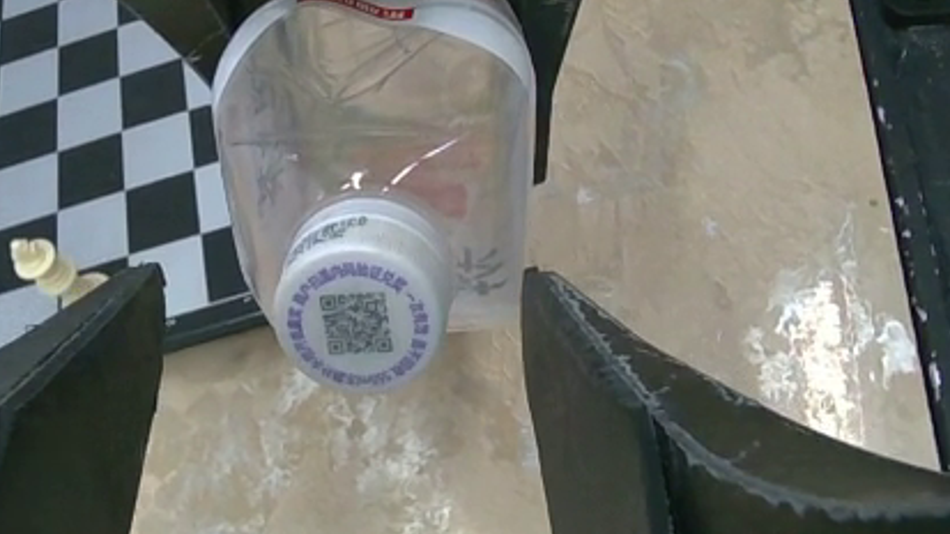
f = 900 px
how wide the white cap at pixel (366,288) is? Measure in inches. about 1.1in
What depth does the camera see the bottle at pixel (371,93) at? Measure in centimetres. about 18.8cm
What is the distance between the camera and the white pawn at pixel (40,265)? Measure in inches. about 13.9in
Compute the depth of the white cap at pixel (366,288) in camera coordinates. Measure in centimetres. about 14.6cm
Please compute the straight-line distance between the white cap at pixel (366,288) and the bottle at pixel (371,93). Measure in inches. about 2.1in
